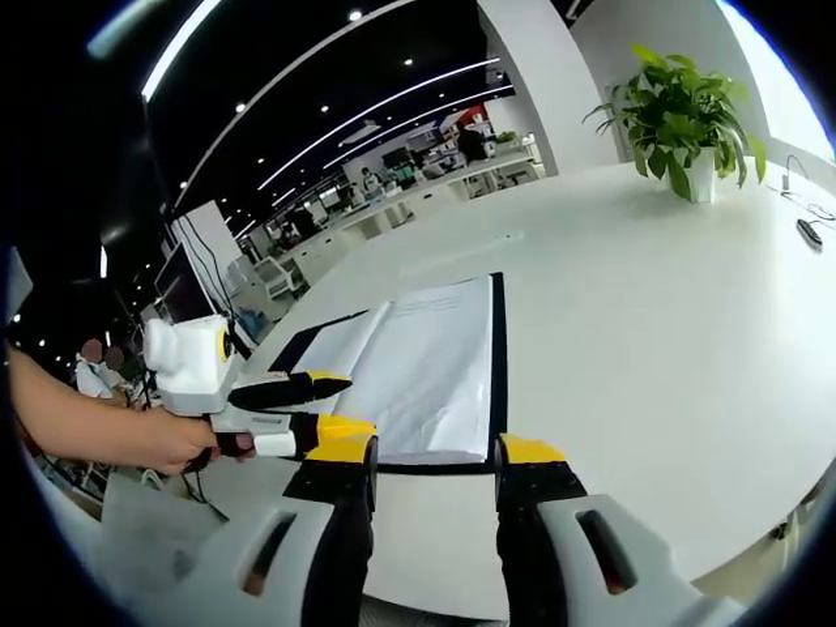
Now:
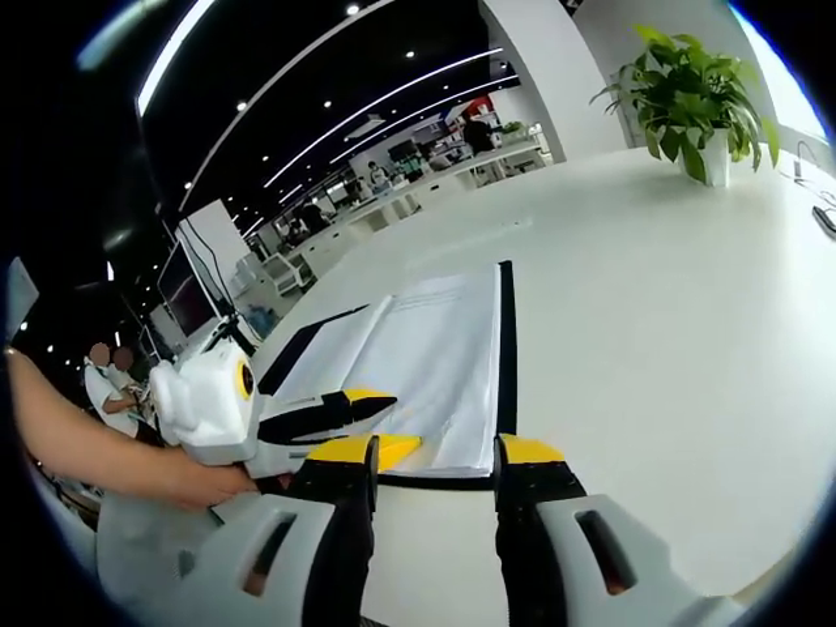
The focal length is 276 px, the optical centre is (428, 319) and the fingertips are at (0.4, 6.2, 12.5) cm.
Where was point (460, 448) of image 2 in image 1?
[455, 434]
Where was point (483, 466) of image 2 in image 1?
[478, 452]
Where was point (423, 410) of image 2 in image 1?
[420, 403]
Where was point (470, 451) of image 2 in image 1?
[465, 437]
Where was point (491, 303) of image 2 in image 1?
[484, 311]
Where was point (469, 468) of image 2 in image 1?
[465, 452]
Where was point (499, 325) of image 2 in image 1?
[491, 332]
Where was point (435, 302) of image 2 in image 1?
[431, 309]
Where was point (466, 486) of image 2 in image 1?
[461, 470]
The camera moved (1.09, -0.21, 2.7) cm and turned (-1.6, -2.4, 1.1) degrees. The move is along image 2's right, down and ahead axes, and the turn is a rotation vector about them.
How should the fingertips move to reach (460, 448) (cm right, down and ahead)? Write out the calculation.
Same point in image 1: (455, 434)
Lens distortion: too large to triangulate
Estimated depth ≈ 17.8 cm
Right of the camera ≈ 2.2 cm
Down from the camera ≈ 9.1 cm
Offset = (right, down, depth) - fingertips = (2.2, 9.1, 17.8) - (0.4, 6.2, 12.5) = (1.8, 2.9, 5.3) cm
Between the fingers? no
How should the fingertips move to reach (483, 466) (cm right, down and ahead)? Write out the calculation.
Same point in image 1: (478, 452)
Lens distortion: too large to triangulate
Estimated depth ≈ 16.2 cm
Right of the camera ≈ 3.6 cm
Down from the camera ≈ 9.8 cm
Offset = (right, down, depth) - fingertips = (3.6, 9.8, 16.2) - (0.4, 6.2, 12.5) = (3.2, 3.6, 3.7) cm
Between the fingers? no
